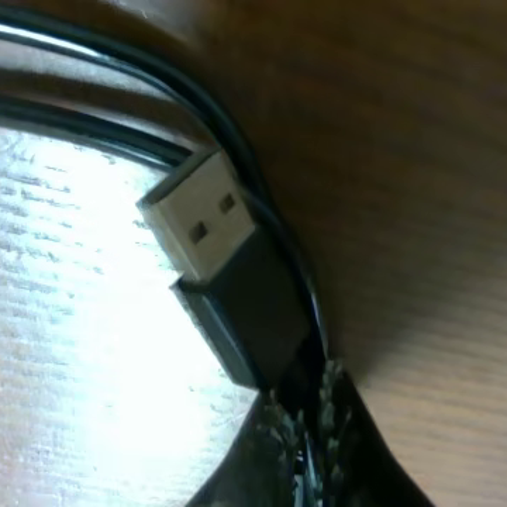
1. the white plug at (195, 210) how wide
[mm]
14 mm.
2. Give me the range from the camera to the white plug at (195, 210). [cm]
7 cm.
